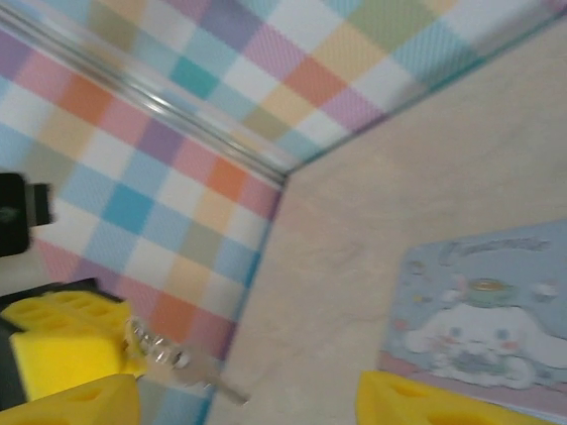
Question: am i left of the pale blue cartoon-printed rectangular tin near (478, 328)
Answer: yes

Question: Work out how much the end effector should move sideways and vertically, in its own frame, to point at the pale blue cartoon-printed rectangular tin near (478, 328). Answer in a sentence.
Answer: Move the gripper 17.2 centimeters to the right and 11.0 centimeters down.

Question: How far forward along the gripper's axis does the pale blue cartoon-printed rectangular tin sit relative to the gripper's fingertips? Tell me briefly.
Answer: Still 16.3 centimeters.

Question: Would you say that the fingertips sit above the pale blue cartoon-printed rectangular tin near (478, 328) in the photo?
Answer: No.

